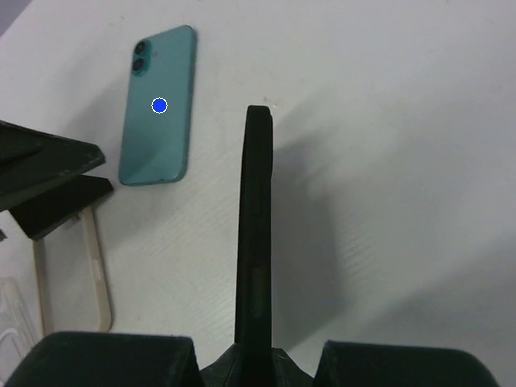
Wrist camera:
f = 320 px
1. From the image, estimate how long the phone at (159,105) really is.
11.2 cm
